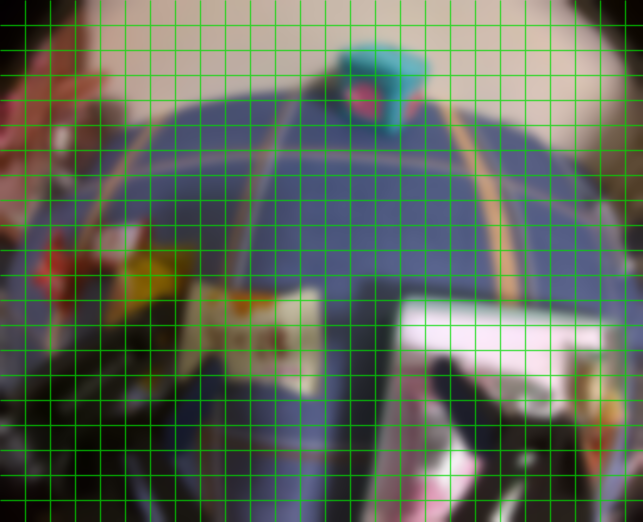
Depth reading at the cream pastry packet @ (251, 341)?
13.1cm.
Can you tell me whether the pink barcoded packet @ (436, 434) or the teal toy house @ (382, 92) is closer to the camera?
The pink barcoded packet.
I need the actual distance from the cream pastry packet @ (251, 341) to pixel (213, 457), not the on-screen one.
8.9cm.
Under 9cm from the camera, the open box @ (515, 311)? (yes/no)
No.
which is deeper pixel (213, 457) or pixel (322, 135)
Pixel (322, 135).
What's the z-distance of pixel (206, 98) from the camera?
26.6cm.
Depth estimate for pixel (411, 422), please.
10.3cm.
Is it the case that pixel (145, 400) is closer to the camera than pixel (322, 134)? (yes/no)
Yes.
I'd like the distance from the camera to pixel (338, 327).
15.2cm.
